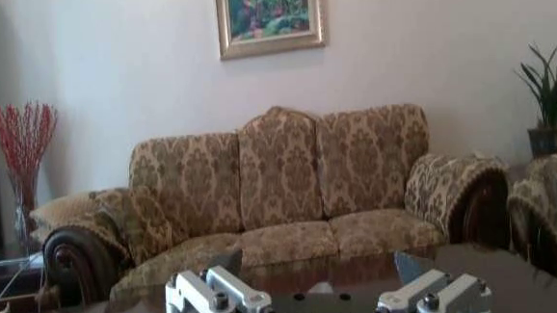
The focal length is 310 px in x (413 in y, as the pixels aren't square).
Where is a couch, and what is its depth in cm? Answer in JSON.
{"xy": [267, 195], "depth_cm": 201.7}
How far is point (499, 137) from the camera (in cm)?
235.2
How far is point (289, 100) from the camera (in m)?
2.364
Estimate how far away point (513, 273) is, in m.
0.822
